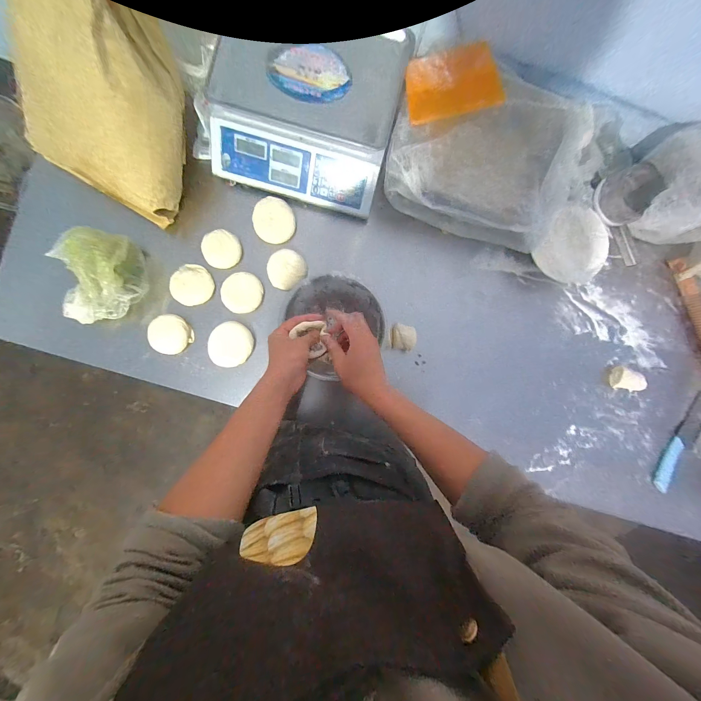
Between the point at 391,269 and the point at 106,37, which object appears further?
the point at 391,269

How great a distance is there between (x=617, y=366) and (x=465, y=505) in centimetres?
58.3

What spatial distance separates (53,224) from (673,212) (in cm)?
127.0

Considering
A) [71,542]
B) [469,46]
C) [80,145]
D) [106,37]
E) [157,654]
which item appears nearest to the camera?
[157,654]

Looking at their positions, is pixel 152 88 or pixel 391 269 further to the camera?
pixel 391 269

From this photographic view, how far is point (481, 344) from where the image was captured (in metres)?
0.670

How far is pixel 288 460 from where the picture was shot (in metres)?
0.437

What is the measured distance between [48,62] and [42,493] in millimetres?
1769

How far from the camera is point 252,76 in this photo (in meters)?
0.534

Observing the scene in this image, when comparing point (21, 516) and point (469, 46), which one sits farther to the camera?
point (21, 516)

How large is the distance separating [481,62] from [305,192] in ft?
1.327

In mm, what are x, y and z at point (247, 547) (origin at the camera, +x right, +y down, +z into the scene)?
(-100, 192, 289)

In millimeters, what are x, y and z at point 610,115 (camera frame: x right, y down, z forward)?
(521, -470, 595)

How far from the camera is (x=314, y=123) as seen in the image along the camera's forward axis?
0.555 metres

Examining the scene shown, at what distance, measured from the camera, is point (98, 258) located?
517 millimetres

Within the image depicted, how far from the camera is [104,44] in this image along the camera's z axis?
416mm

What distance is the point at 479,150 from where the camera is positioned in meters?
0.583

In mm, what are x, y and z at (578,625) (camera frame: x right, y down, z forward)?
(141, 169, 183)

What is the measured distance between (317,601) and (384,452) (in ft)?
0.971

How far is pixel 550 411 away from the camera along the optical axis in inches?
27.06

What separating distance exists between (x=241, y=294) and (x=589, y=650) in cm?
65.4

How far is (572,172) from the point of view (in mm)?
583

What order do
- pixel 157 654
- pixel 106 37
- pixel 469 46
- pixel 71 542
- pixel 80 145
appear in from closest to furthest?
pixel 157 654, pixel 106 37, pixel 80 145, pixel 469 46, pixel 71 542
